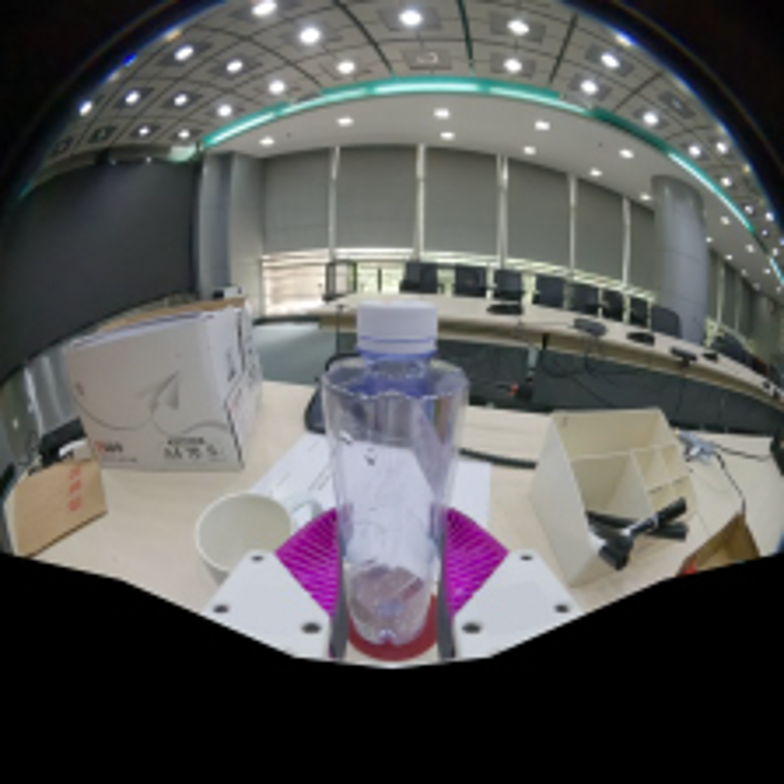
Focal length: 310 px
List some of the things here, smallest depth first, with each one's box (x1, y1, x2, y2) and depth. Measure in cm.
- white mug: [196, 494, 322, 581], 21.6 cm
- beige desk organizer: [532, 410, 696, 584], 27.8 cm
- white cardboard box: [66, 308, 259, 472], 31.1 cm
- white paper sheet: [252, 434, 490, 528], 40.5 cm
- black office chair: [630, 298, 648, 329], 406.0 cm
- black office chair: [532, 276, 567, 308], 410.1 cm
- black office chair: [570, 284, 602, 315], 412.4 cm
- black office chair: [602, 290, 623, 322], 415.5 cm
- black office chair: [420, 262, 441, 294], 425.2 cm
- black office chair: [399, 262, 420, 294], 431.4 cm
- black office chair: [455, 266, 486, 298], 432.0 cm
- black office chair: [494, 270, 525, 301], 433.5 cm

